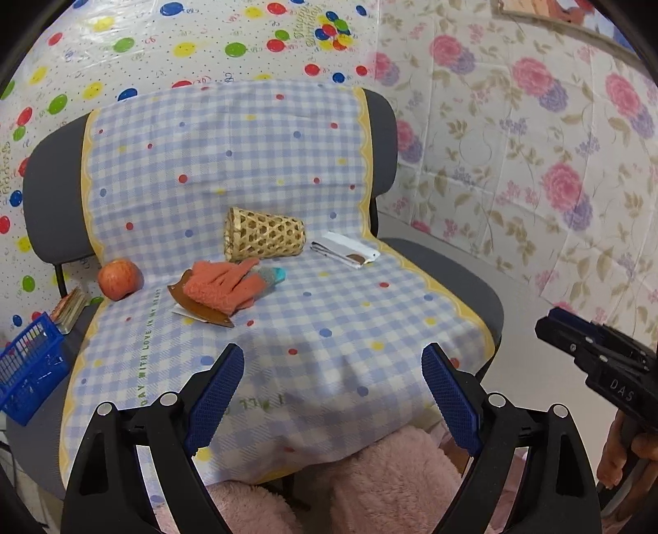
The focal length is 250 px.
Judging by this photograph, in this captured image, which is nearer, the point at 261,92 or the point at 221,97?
the point at 221,97

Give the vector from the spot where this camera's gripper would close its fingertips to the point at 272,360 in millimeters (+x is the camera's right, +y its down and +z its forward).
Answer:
(-60, 47, 115)

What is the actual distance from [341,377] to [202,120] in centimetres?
43.7

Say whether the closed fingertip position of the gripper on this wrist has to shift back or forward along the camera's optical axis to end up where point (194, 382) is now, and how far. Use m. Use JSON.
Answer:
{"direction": "back", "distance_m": 0.053}

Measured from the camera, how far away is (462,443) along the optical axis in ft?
0.21

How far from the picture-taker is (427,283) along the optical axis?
390mm

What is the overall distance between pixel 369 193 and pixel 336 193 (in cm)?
7.8

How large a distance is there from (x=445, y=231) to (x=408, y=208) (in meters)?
0.14

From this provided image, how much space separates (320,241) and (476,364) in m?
0.34

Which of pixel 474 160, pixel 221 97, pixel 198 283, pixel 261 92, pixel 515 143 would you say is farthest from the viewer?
pixel 474 160

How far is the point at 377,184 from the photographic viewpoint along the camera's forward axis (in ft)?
1.71

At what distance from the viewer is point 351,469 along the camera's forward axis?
21.2 cm

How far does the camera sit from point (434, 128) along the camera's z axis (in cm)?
56.7

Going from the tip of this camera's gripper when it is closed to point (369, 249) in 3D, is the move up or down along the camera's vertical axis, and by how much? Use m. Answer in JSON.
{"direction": "up", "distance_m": 0.091}

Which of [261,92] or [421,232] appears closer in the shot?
[261,92]

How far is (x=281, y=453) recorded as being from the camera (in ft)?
0.60

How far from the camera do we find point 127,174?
290 millimetres

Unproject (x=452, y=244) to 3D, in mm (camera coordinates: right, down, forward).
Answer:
(344, -101, 660)

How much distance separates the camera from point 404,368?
254 millimetres

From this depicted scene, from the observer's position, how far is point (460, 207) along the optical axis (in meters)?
0.60

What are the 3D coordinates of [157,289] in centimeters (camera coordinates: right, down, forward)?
(-28.8, 1.7, 35.1)

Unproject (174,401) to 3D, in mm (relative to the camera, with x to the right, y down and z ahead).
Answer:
(-51, 40, 64)

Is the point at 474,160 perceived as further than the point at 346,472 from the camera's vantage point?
Yes

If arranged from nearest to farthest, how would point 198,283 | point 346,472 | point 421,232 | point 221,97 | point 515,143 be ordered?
point 346,472 → point 198,283 → point 221,97 → point 515,143 → point 421,232

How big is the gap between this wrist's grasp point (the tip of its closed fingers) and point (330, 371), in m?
0.13

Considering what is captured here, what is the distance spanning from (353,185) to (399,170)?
0.31 m

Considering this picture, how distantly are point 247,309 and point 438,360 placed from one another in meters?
0.26
